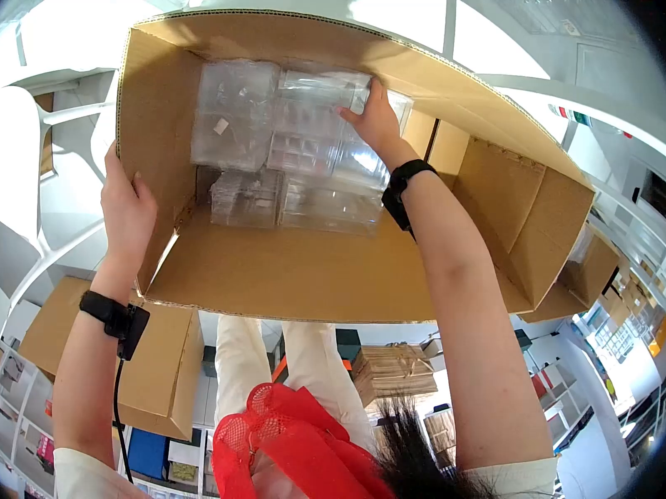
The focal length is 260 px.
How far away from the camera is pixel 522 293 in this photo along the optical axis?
1.742 ft

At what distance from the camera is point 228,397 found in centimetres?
44.6

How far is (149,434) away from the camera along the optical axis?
656 mm

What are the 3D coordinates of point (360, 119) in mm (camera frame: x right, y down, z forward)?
(46, -204, 364)

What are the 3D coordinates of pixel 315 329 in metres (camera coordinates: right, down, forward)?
(-0.034, 0.164, 0.506)

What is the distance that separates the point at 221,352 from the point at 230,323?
0.364 ft

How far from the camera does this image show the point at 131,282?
0.672 feet

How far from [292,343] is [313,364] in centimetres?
9.0

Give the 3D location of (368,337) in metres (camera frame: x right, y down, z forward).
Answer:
(0.188, 0.459, 1.278)

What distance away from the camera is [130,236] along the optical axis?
0.653 ft

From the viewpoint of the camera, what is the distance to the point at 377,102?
360 mm

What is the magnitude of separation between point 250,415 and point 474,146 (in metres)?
0.99

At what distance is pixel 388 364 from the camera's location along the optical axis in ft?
3.83

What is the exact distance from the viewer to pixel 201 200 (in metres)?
0.51

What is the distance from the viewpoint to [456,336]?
191 mm
